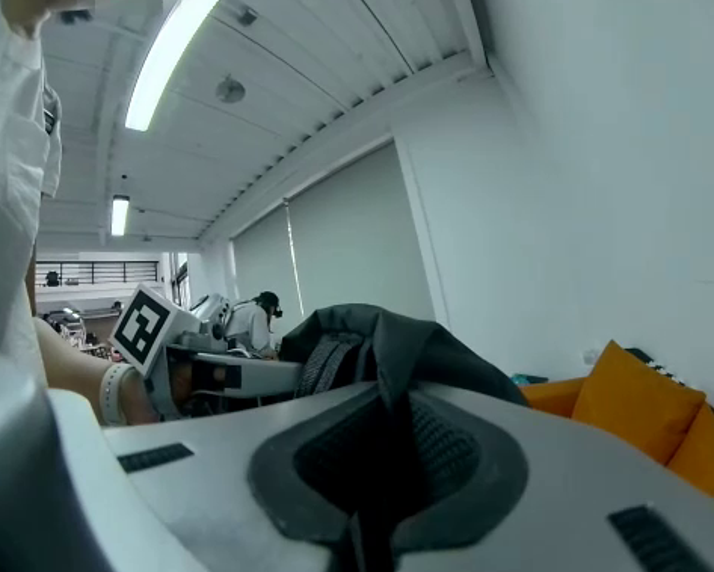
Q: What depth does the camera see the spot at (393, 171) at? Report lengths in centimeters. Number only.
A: 189.2
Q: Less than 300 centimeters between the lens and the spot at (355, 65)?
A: Yes.
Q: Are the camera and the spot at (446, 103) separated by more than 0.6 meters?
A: Yes.
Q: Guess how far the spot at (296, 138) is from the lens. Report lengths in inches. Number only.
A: 87.6
